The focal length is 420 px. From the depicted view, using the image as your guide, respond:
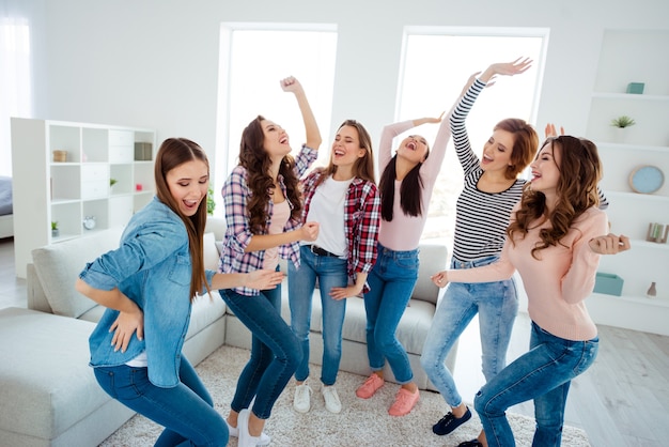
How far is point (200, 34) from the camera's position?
189 inches

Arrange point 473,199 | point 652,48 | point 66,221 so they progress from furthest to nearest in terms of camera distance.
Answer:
point 66,221 → point 652,48 → point 473,199

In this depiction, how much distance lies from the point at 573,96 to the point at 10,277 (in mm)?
5577

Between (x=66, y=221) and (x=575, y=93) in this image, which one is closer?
(x=575, y=93)

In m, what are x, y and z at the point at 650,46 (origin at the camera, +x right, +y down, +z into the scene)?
(2.85, -1.60, 3.77)

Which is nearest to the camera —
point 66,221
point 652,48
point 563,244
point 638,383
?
point 563,244

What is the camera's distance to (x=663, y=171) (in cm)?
386

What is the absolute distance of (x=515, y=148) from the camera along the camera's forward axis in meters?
1.80

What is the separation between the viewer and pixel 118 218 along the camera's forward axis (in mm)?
5047

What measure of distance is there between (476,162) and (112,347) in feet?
5.53

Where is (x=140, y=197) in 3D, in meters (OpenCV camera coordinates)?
(-2.52, -0.34, 5.43)

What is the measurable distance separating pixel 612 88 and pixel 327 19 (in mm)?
2853

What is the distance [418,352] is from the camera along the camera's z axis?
2533 mm

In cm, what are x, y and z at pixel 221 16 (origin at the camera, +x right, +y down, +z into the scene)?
(-127, -233, 470)

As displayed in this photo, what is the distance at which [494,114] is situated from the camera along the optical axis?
13.7 feet

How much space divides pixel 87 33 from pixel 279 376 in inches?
211

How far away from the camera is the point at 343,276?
206cm

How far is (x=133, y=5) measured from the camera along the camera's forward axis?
16.3 feet

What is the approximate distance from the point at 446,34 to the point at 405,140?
2.78 meters

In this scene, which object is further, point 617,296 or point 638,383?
point 617,296

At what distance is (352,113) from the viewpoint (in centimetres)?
448

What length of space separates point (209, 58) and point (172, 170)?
4.09m
